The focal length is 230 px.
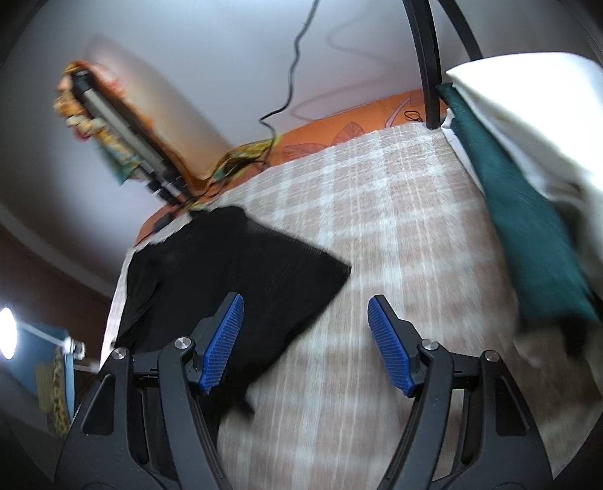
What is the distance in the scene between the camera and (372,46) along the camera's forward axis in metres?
0.17

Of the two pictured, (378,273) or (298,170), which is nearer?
(378,273)

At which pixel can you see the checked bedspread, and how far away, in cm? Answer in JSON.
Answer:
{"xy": [395, 264], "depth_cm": 11.7}

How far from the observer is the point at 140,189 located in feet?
1.32

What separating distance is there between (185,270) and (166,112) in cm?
22.6

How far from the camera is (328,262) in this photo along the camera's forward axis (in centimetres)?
13.9

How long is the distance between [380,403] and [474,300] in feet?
0.21

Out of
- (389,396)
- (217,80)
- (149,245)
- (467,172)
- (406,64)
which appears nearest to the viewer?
(389,396)

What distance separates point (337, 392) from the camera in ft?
0.32

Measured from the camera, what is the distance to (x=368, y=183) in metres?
0.16

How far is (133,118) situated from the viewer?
22.4cm

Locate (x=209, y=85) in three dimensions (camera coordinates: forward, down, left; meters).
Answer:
(0.229, -0.191, 0.114)

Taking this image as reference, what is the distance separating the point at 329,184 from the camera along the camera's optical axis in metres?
0.18

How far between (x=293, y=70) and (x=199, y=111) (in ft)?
0.46

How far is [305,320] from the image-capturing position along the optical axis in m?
0.13

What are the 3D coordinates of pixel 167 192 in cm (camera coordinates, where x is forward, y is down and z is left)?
(34.0, -7.6, 22.3)

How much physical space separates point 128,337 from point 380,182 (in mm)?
346

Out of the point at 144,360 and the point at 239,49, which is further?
the point at 239,49
